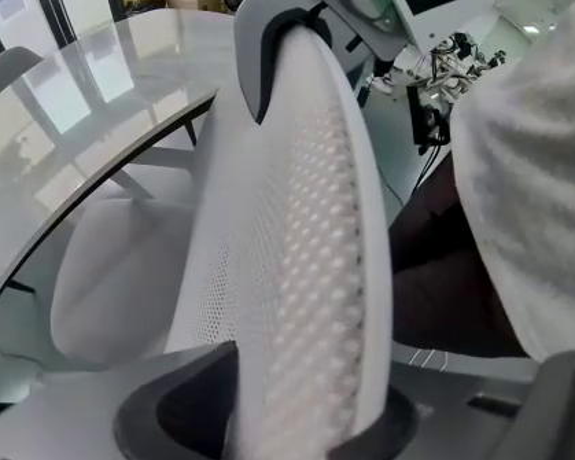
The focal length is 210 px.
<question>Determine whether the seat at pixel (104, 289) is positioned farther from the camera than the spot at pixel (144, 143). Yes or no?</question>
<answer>Yes.</answer>
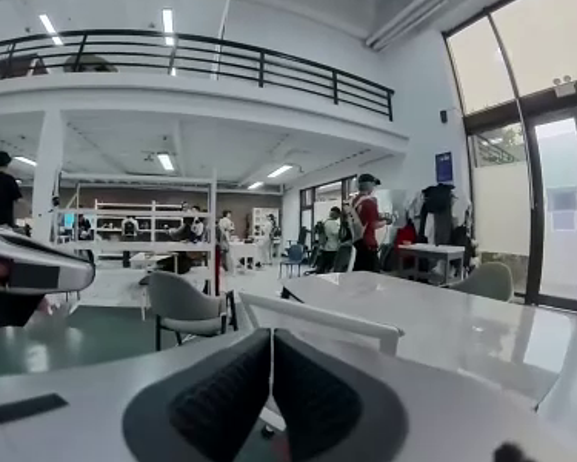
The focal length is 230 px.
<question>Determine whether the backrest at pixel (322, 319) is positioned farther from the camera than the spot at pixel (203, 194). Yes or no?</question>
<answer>No.</answer>
